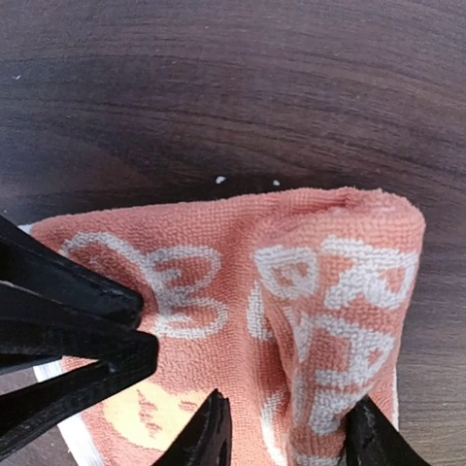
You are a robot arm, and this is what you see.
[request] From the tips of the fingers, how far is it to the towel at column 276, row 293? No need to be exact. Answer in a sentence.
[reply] The separation between the fingertips and the towel at column 276, row 293 measures 4 centimeters.
